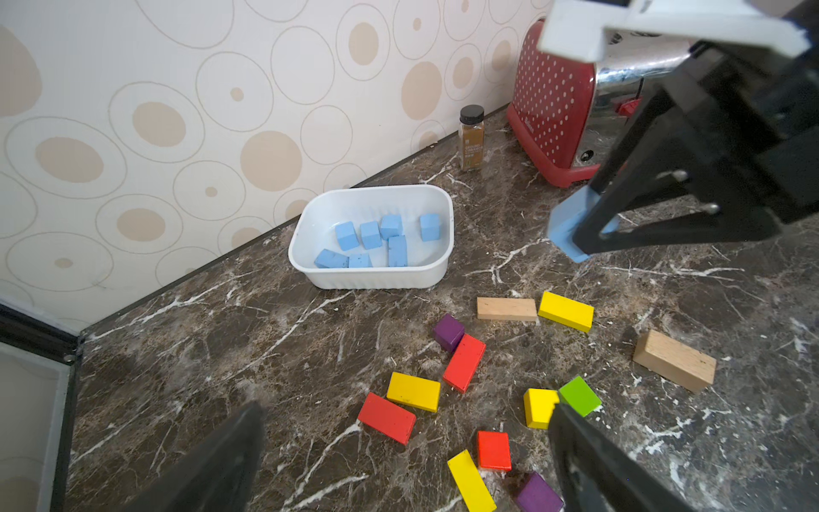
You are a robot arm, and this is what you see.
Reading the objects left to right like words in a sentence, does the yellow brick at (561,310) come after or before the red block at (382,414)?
after
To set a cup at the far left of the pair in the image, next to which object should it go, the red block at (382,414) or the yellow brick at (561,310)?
the red block
